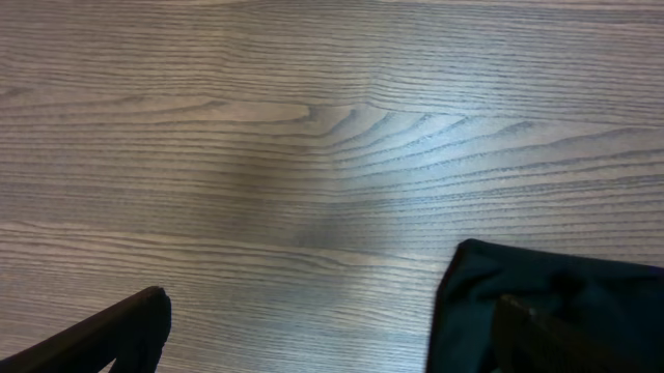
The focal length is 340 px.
- how far do I still have to push forward to be even with the black fabric at column 603, row 294
Answer in a sentence.
- Ignoring sideways offset, the black fabric at column 603, row 294 is ahead of the fingertips along the approach axis by 14.2 centimetres.
- Say whether the black fabric at column 603, row 294 is left of the gripper. Yes or no?
- no
